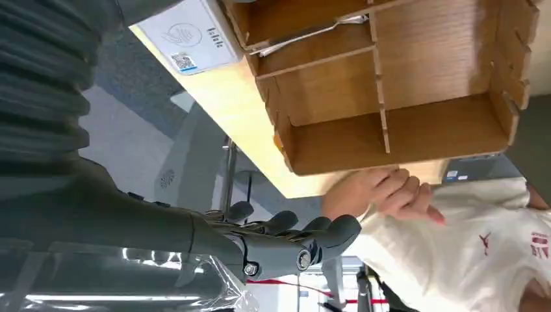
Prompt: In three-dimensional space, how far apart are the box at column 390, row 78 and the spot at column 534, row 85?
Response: 24.0 cm

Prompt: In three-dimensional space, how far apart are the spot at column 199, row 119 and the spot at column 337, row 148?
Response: 112.2 cm

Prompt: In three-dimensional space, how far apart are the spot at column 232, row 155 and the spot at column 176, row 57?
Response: 140.1 cm

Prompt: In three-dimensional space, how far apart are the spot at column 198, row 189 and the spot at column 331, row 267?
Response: 256.7 cm

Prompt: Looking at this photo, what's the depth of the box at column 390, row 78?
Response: 27.0 cm

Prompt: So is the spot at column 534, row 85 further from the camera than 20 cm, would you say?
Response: Yes

